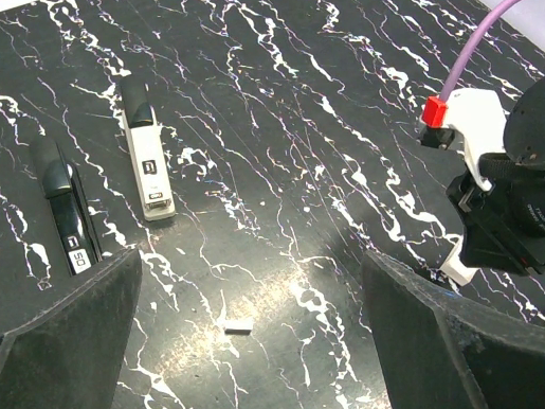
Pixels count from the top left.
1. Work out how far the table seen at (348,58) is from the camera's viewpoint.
58.5 cm
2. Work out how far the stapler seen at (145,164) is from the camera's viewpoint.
40.4 cm
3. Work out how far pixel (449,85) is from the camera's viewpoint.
31.3 cm
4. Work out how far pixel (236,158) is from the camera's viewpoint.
47.6 cm
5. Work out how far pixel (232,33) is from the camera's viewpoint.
57.2 cm
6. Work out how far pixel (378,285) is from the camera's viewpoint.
13.2 cm
